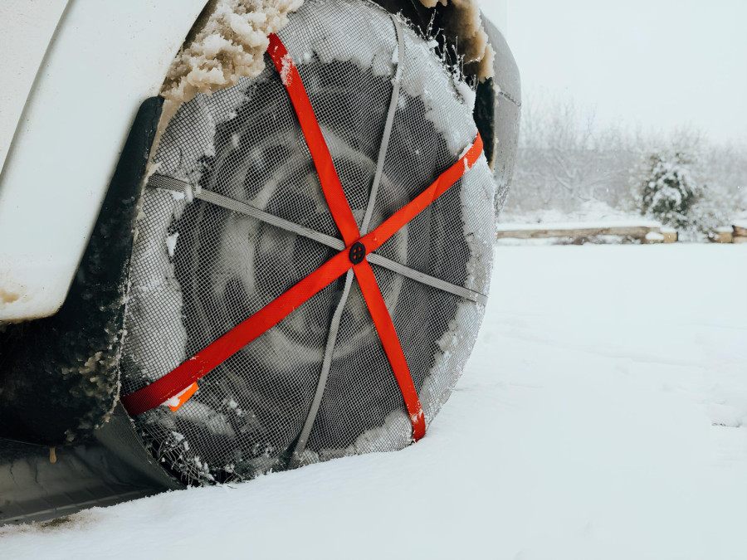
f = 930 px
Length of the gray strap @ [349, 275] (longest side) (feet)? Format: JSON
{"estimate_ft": 2.1}
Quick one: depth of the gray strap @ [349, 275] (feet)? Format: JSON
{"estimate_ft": 4.3}
